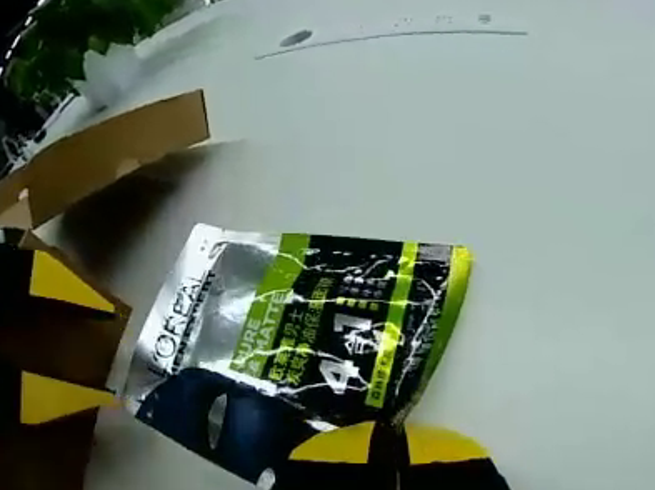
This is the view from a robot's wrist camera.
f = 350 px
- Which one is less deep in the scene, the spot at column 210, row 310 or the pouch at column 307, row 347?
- the pouch at column 307, row 347
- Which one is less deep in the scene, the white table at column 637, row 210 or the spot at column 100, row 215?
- the white table at column 637, row 210
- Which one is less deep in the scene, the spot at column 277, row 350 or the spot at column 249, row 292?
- the spot at column 277, row 350
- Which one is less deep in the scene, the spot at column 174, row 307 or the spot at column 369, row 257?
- the spot at column 369, row 257
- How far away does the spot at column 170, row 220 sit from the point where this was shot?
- 23.8 centimetres
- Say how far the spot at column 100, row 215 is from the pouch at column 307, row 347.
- 27.8 centimetres
